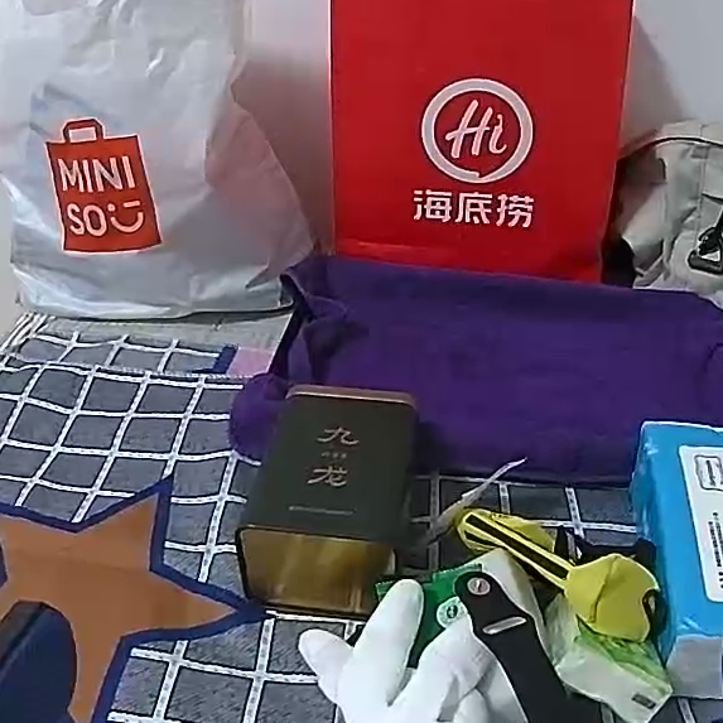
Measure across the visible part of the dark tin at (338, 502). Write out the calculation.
Actual size ≈ 8.1 cm
Edges: (247, 492), (409, 510)
Size in pixels = √((409 − 247)² + (510 − 492)²) = 163 px
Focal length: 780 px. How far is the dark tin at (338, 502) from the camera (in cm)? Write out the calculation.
Distance from the camera = focal length × actual size ÷ size in pixels = 780 × 8.1 ÷ 163 = 38.8 cm
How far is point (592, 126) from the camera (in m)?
0.565
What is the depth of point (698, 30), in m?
0.625
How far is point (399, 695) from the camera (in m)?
0.303
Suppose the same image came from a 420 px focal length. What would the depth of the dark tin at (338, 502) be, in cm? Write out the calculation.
Distance from the camera = focal length × actual size ÷ size in pixels = 420 × 8.1 ÷ 163 = 20.9 cm
